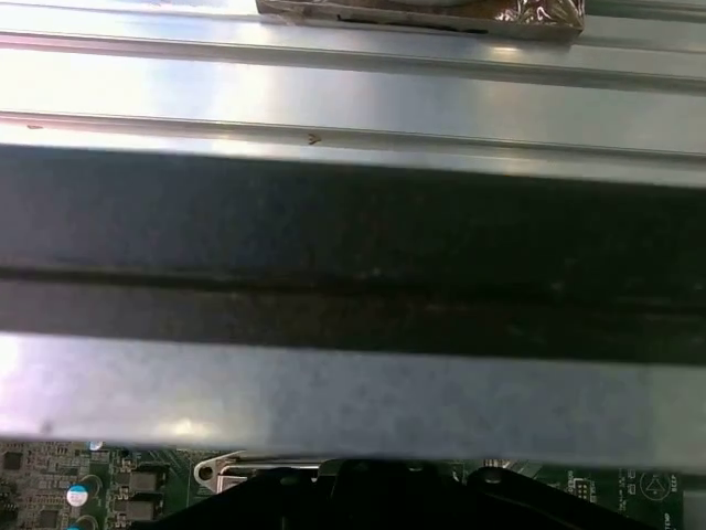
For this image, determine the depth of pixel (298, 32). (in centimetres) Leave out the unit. 21.3
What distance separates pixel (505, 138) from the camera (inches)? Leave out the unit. 8.3
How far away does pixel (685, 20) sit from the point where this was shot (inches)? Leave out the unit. 8.8
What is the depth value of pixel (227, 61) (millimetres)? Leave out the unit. 212
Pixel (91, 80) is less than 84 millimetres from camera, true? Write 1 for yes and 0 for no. 0
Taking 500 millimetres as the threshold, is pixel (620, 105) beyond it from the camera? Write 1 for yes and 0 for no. 0
